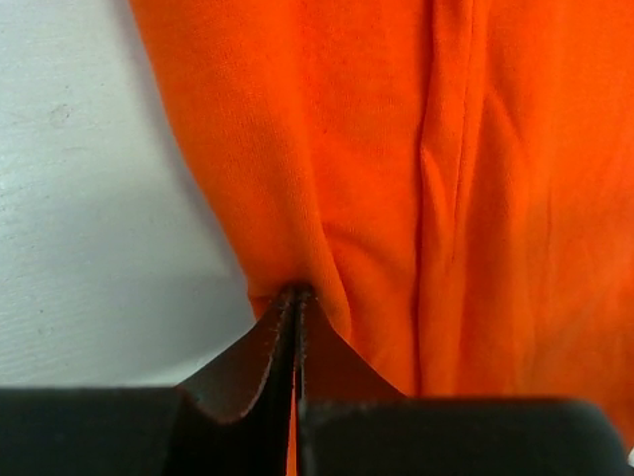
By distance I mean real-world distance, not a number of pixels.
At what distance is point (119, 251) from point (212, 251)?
0.075 ft

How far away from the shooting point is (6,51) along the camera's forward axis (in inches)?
4.05

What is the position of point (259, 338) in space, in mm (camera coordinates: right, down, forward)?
(-12, 21, 107)

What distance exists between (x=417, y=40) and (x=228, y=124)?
5.5cm

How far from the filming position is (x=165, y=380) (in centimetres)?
14.9

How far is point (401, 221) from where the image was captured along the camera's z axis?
0.151m

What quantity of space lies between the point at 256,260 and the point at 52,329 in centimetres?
5.3

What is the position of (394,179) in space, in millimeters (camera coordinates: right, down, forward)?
(22, -16, 146)

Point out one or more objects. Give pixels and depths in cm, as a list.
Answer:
- orange cloth [487,111]: 15.1 cm

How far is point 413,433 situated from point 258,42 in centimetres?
10.1

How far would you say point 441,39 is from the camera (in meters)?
0.135

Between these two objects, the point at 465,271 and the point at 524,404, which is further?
the point at 465,271

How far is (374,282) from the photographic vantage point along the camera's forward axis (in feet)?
0.509

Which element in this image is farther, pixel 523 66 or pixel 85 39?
pixel 523 66

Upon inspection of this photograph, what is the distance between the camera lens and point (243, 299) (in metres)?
0.146

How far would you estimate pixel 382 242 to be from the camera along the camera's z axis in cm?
15.0

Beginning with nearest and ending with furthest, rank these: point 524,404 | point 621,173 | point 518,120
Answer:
point 524,404, point 518,120, point 621,173

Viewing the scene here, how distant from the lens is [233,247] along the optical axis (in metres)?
0.135
